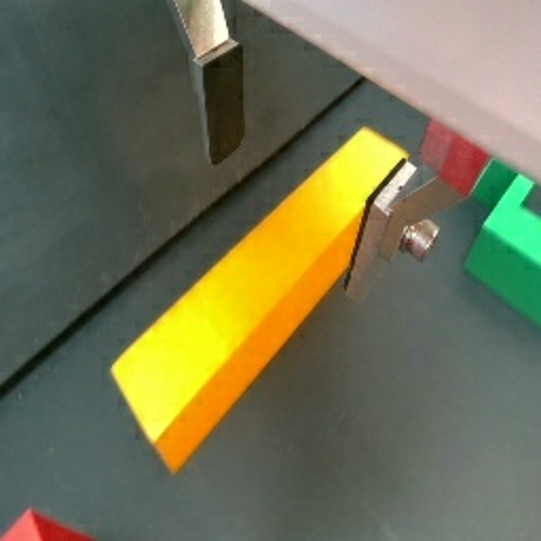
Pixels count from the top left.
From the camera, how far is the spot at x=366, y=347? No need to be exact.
0.19 metres
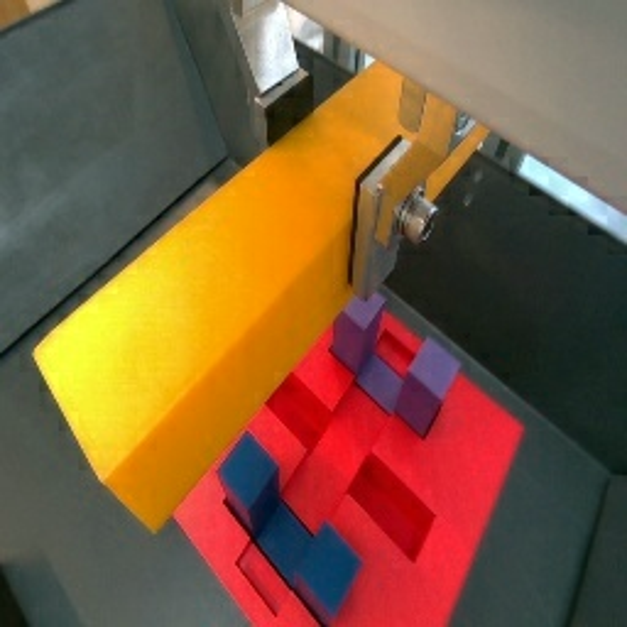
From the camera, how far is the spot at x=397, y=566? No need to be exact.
0.28 metres
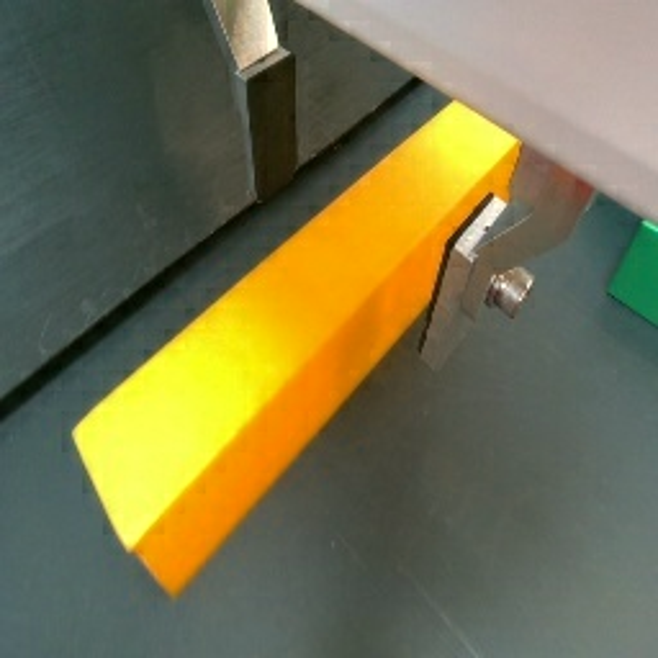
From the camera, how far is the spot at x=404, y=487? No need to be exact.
0.14 metres
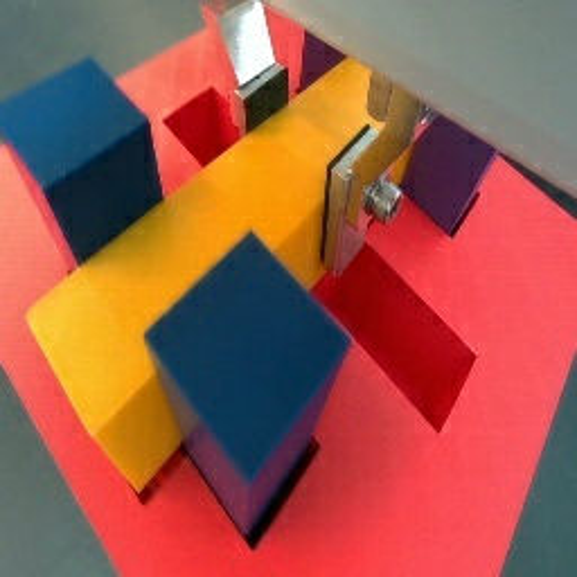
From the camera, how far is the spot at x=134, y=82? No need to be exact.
0.18 metres
